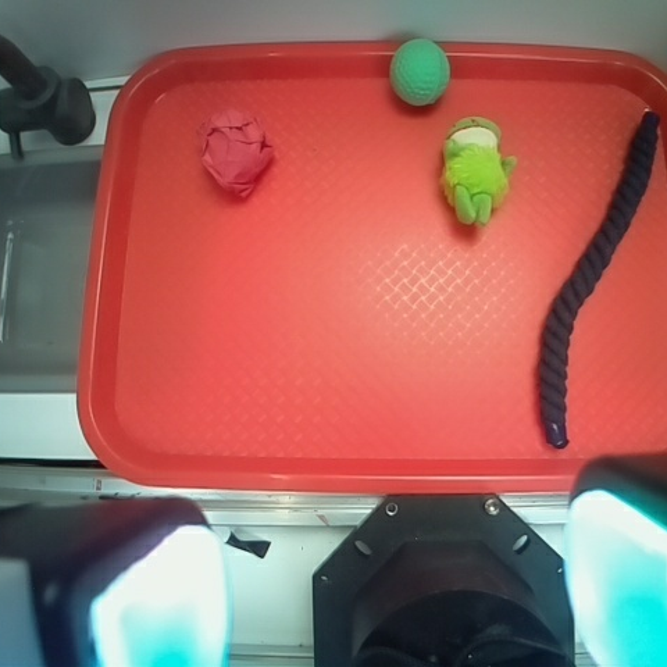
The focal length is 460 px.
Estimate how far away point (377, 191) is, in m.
0.282
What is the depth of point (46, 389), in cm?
27.6
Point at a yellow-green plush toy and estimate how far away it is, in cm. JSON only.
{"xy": [475, 170], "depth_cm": 25.6}
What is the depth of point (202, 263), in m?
0.276
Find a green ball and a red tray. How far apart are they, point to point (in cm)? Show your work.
Green ball: pixel (420, 71), depth ≈ 26.3 cm
Red tray: pixel (328, 360), depth ≈ 27.2 cm
Offset across the image ≈ 17.8 cm
Depth offset = 27.2 - 26.3 = 0.9 cm
Distance = √(offset across the image² + depth offset²) = √(17.8² + 0.9²) = 17.8 cm
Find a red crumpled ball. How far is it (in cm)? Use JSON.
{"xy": [235, 149], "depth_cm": 26.0}
